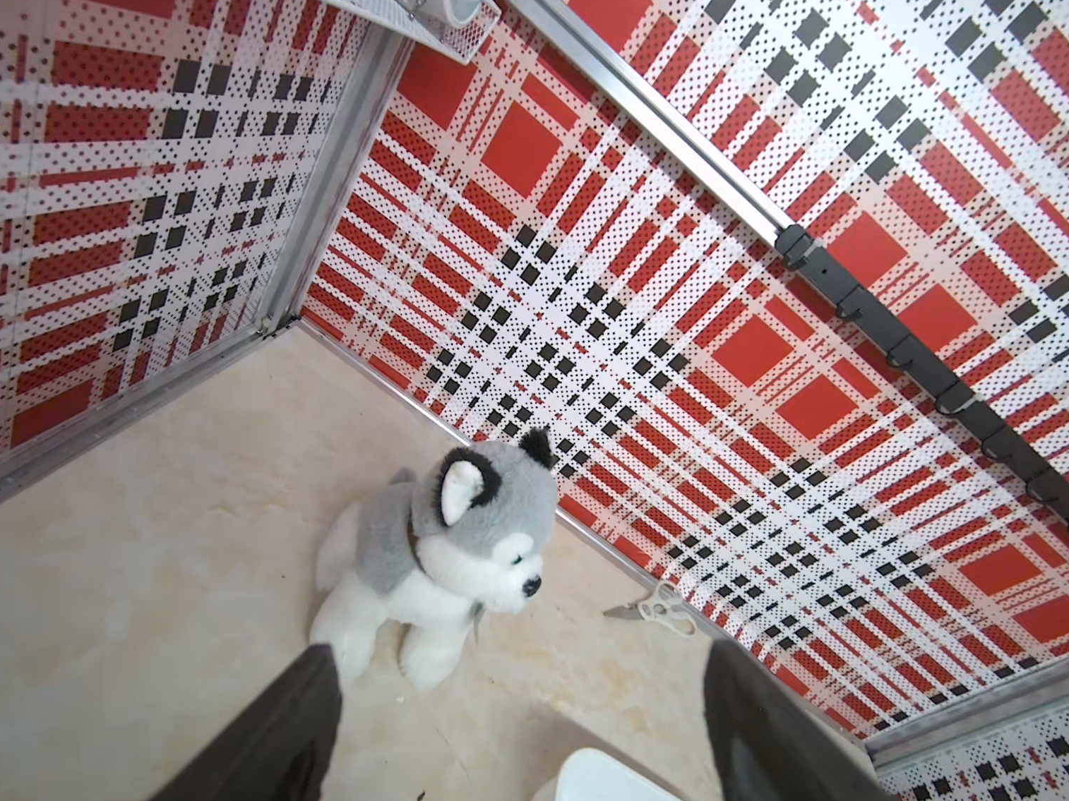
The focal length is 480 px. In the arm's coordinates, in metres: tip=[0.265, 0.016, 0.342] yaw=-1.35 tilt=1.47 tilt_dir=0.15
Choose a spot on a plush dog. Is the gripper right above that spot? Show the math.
Plush dog: at (450, 557)
Going straight down, the gripper lands: below the picture
Gap right in the picture ≈ 0.063 m
Gap up in the picture ≈ 0.165 m
Picture right, in the arm's axes = (cos(yaw), sin(yaw)) = (cos(-1.35), sin(-1.35)) = (0.219, -0.976)
Picture up, in the arm's axes = (-sin(yaw), cos(yaw)) = (0.976, 0.219)
Move = gap right · picture right + gap up · picture up = 0.063 · (0.219, -0.976) + 0.165 · (0.976, 0.219) = (0.175, -0.025) m
New position = tip + move = (0.265, 0.016) + (0.175, -0.025) = (0.440, -0.009) m
Length of the move = √(0.175² + (-0.025)²) = 0.177 m
Lined up (within 0.02 m)? 0.177 ≥ 0.02, so no
